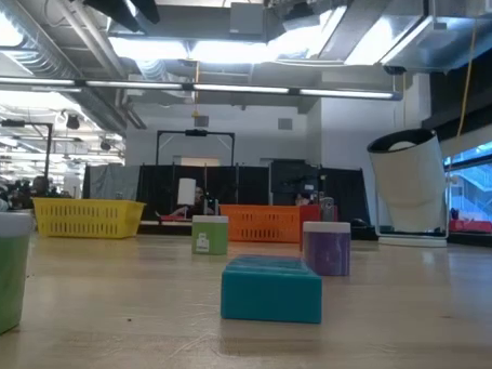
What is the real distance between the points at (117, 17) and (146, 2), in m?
0.066
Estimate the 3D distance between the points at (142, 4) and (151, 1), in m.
0.018
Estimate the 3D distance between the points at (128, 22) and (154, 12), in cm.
5.9
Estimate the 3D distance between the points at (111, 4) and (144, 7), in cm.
6.9
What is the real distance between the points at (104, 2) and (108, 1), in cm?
0.7
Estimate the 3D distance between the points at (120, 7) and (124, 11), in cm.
0.8
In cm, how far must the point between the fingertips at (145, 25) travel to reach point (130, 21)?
2.8
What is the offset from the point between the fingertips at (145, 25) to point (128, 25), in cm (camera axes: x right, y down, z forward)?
-2.7, -0.3, 0.7
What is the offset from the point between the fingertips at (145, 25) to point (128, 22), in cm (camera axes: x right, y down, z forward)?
-2.7, -0.8, 0.7
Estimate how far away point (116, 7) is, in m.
0.506
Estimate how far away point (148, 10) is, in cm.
47.3
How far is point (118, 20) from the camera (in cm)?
51.2
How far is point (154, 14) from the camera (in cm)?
48.2
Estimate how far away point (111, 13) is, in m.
0.502
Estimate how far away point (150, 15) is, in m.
0.478
